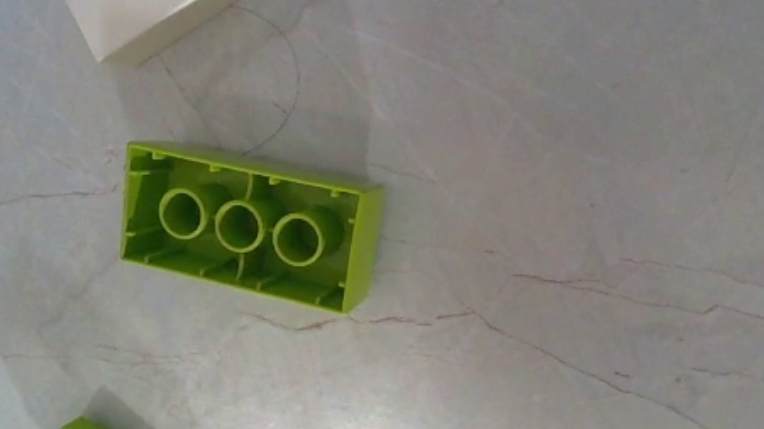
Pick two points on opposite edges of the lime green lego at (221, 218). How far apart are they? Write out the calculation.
Actual size ~ 6.6 cm
Edge pixels: (125, 198), (375, 252)
Size in pixels = sqrt((375 - 125)**2 + (252 - 198)**2) = 256 px
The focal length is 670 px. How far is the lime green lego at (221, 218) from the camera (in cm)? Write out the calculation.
Distance = focal length * actual size / size in pixels = 670 * 6.6 / 256 = 17.3 cm
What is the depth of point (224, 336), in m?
0.200
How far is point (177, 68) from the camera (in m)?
0.185
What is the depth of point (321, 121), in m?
0.179
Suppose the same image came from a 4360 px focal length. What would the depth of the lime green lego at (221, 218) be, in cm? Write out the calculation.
Distance = focal length * actual size / size in pixels = 4360 * 6.6 / 256 = 112.4 cm
